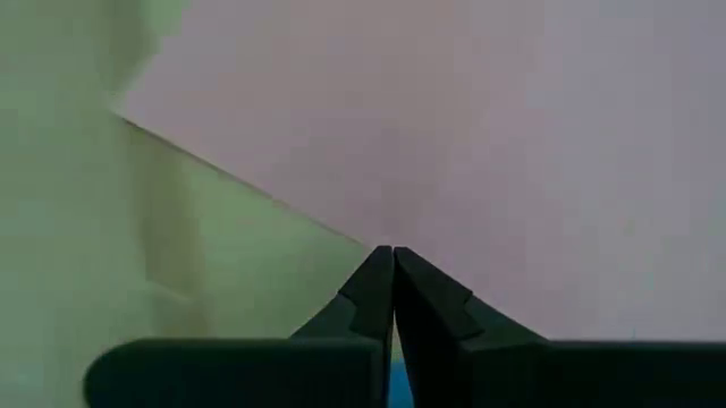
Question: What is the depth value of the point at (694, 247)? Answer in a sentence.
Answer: Along the camera's viewing axis, the point at (694, 247) is 13.2 centimetres out.

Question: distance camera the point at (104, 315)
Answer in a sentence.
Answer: Measured from the camera, the point at (104, 315) is 10.6 centimetres away.

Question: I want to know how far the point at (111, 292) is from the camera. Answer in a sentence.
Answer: In camera coordinates, the point at (111, 292) has a depth of 10.8 centimetres.

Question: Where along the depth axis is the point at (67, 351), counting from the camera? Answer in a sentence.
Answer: The point at (67, 351) appears at a camera distance of 10.4 centimetres.

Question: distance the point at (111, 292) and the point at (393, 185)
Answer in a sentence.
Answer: The segment joining the point at (111, 292) and the point at (393, 185) has a length of 9.2 centimetres.

